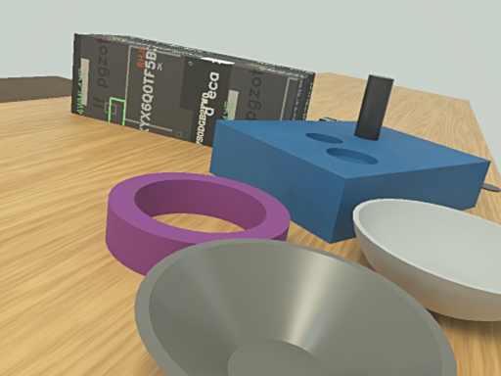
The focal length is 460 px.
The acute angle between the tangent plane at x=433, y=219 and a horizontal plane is 62°.
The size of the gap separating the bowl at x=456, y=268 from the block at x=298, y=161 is 1.0cm.
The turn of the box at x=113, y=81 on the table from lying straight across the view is 17°.
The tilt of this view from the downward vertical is 71°.
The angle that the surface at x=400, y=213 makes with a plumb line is 27°.
